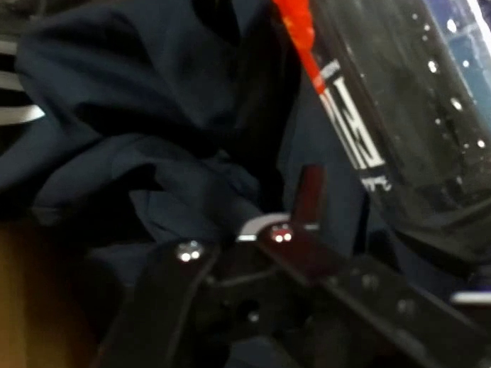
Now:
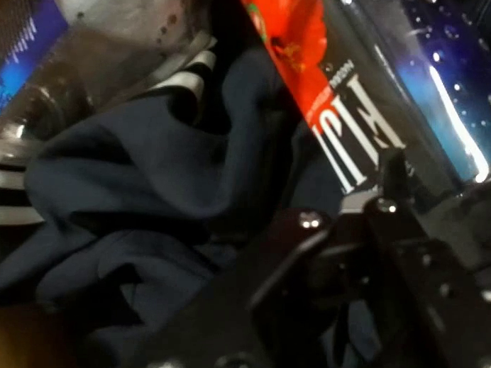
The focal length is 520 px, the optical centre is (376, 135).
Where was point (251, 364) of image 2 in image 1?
on the gripper
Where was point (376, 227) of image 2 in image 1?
on the gripper
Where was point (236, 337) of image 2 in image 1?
on the gripper
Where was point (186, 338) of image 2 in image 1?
on the gripper
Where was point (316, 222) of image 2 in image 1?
on the gripper
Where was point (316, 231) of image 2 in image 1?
on the gripper
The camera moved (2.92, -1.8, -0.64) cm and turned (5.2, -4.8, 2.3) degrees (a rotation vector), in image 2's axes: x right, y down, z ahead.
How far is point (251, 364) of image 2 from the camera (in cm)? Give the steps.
Match in image 1: it moves with the camera, so can't triangulate
Depth ≈ 8.2 cm
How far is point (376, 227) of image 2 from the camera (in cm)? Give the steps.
Match in image 1: it moves with the camera, so can't triangulate
Depth ≈ 11.9 cm
